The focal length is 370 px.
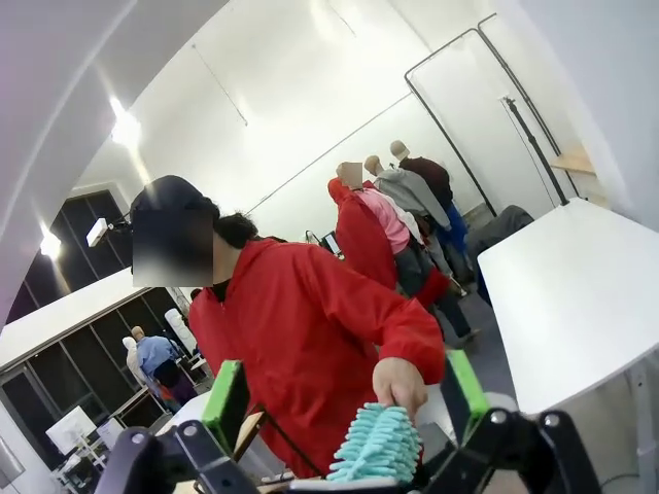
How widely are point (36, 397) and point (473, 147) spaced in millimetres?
7677

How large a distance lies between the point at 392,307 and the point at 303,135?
544.7 centimetres

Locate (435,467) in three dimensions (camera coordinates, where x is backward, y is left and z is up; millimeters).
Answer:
(-1215, -399, -806)

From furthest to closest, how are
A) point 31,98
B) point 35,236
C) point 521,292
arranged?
point 35,236 → point 31,98 → point 521,292

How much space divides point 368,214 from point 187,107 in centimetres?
516.9

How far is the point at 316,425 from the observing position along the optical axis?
29.36 inches

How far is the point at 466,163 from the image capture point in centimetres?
331.2

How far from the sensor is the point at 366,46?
16.557 ft

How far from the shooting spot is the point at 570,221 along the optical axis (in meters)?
1.262

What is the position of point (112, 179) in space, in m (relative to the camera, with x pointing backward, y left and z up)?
(-6.853, 4.615, 1.617)

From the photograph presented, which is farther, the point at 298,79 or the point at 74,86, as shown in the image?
the point at 298,79

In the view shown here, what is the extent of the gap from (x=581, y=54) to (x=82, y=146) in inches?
99.00

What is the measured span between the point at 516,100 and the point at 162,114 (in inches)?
234.97

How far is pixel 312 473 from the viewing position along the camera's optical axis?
2.594 ft

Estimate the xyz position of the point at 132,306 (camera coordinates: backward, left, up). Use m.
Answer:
(-7.644, 4.531, -1.158)

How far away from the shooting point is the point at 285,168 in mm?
5995

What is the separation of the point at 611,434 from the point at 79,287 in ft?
26.679

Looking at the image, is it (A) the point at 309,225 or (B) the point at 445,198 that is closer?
(B) the point at 445,198

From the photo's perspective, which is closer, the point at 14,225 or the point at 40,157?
the point at 40,157

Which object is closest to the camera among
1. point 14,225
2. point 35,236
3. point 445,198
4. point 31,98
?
point 31,98

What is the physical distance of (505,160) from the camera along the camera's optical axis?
124.30 inches

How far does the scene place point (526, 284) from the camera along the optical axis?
110.6 cm

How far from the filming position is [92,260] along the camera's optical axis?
6.714 meters
